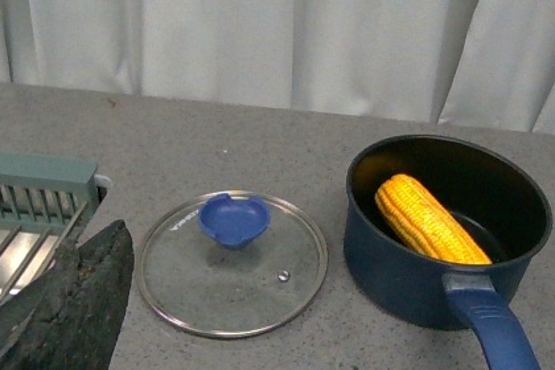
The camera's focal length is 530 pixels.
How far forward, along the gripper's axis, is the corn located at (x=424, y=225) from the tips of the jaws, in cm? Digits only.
27.1
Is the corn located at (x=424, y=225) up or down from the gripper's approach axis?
down
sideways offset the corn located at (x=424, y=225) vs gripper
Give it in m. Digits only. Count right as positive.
0.096
